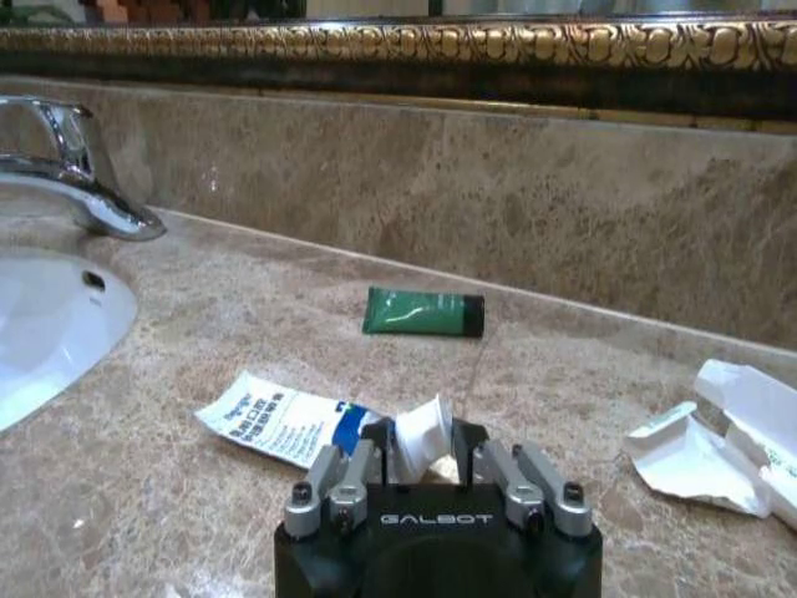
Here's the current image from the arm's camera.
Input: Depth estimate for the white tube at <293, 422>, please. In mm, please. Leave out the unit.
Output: 254
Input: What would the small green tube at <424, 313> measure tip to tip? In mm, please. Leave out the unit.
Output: 99
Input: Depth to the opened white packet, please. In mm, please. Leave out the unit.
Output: 235
